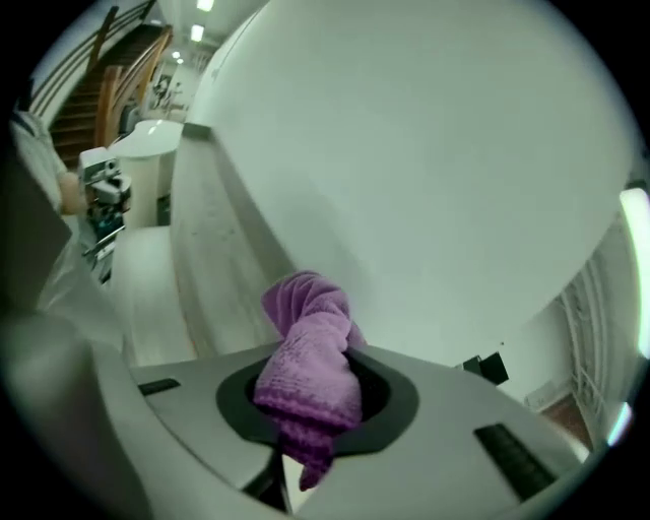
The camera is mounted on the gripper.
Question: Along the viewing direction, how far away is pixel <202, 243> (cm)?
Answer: about 19.6 cm

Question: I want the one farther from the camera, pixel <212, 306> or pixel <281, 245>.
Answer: pixel <281, 245>

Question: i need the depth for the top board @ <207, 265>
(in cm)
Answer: about 18.1 cm

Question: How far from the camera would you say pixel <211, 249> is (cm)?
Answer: about 19.9 cm

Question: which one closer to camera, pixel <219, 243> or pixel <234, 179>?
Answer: pixel <219, 243>

